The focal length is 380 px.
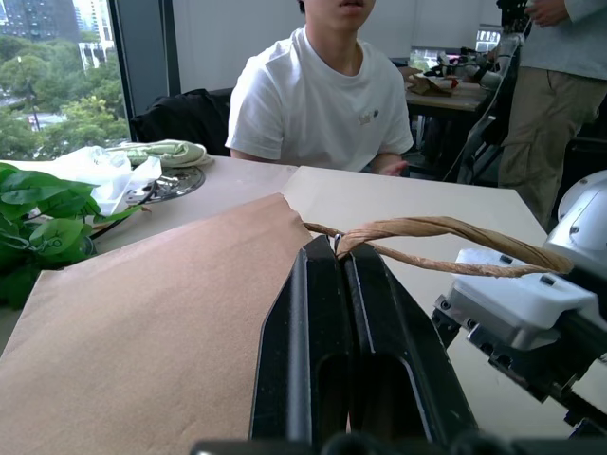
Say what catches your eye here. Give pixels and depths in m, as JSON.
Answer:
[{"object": "person", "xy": [322, 95], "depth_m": 0.851}]

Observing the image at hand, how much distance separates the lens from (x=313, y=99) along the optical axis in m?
0.849

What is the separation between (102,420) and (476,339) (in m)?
0.151

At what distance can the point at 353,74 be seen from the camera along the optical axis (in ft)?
2.856

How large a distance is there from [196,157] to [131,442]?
56.8 cm

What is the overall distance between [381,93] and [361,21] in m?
0.169

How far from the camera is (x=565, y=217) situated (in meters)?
0.194

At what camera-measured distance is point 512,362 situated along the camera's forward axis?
15.6cm

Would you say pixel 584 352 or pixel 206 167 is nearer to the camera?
pixel 584 352

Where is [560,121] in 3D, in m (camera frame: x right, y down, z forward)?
(0.768, -0.323, 1.090)

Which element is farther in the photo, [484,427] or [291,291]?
[484,427]

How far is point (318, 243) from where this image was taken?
8.4cm

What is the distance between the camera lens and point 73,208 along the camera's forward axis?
38.9cm

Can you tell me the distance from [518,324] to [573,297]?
0.078 ft

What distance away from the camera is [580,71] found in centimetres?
100.3

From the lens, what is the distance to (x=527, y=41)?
1080 mm

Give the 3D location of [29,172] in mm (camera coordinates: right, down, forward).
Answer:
(-261, -55, 355)

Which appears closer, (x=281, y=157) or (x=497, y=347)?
(x=497, y=347)
